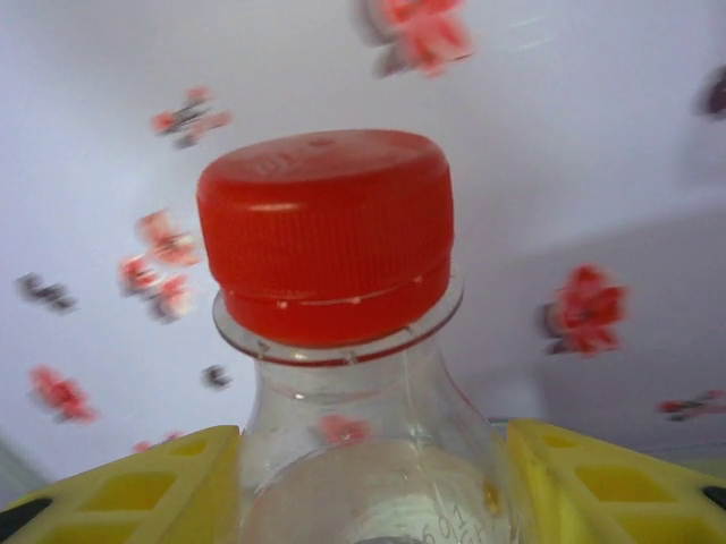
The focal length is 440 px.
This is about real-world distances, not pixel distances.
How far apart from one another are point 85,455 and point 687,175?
0.905m

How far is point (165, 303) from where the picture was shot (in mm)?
526

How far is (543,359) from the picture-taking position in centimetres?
49.4

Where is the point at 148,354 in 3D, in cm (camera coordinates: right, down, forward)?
(-28.7, 10.7, 57.7)

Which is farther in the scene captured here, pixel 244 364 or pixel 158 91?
pixel 244 364

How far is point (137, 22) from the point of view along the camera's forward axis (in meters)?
0.364

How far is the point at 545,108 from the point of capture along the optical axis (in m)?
0.358

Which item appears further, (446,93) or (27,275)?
(27,275)

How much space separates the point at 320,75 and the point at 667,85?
27.4cm

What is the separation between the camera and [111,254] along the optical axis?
0.498 metres

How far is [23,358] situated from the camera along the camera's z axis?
2.015 feet

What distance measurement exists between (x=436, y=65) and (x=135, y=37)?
0.255 metres

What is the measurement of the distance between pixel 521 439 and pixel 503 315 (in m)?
0.405

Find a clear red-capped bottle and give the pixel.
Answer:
[329, 238]

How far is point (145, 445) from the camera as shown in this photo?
0.687 m

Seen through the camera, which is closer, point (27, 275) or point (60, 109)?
point (60, 109)

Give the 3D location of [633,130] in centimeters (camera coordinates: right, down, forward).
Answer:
(21.9, -11.6, 35.8)

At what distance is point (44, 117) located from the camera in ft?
1.376
